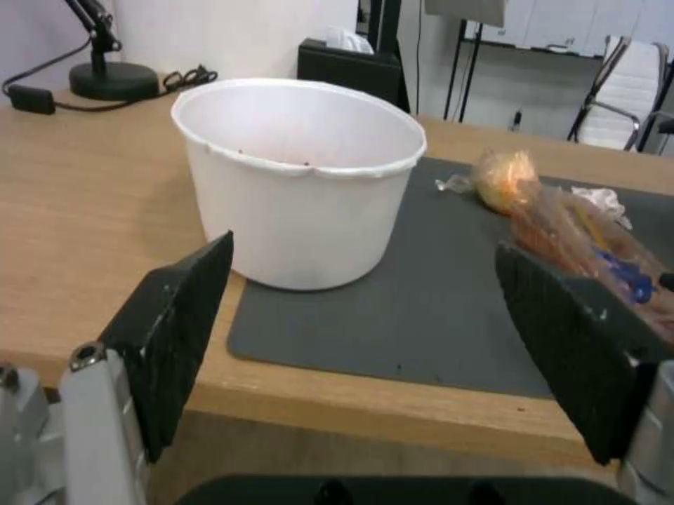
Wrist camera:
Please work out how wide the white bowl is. 17.8 cm
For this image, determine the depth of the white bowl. 24.5 cm
